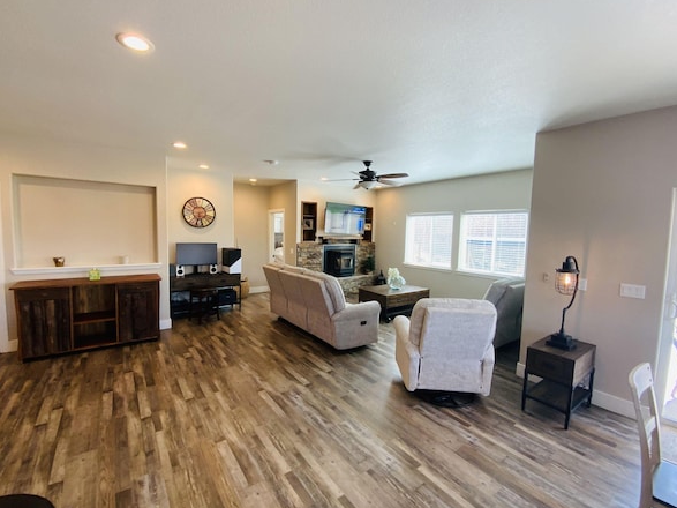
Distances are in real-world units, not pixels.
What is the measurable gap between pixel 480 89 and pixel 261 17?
1.76m

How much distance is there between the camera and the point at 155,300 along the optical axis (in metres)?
4.40

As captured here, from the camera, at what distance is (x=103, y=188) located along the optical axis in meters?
4.50

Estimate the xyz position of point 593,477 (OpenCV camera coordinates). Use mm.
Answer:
(1757, 1542, 2203)

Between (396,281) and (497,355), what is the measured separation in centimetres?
215

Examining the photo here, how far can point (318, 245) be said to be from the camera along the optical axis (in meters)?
7.36

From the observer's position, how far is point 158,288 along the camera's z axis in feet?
14.5

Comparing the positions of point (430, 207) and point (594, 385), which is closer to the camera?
point (594, 385)

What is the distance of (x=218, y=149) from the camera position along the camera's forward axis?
4.38m

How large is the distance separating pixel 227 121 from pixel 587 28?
2.96m

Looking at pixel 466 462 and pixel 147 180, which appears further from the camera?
pixel 147 180

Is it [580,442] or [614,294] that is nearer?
[580,442]

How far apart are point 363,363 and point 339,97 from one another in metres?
3.01

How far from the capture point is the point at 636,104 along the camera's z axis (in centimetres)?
270

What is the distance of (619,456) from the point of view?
242 cm

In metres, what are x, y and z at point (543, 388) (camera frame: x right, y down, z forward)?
(2.02, 1.33, 3.13)

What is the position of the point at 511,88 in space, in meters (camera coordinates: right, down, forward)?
(1.35, -1.30, 2.48)

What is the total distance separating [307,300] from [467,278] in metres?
3.74

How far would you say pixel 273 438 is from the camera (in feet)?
8.13

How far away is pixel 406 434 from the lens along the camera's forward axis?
8.46 feet

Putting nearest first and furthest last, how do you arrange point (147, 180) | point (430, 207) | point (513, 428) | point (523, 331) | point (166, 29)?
1. point (166, 29)
2. point (513, 428)
3. point (523, 331)
4. point (147, 180)
5. point (430, 207)

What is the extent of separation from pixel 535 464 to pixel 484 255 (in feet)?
15.0

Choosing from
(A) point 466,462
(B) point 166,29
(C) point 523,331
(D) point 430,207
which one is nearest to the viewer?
(B) point 166,29
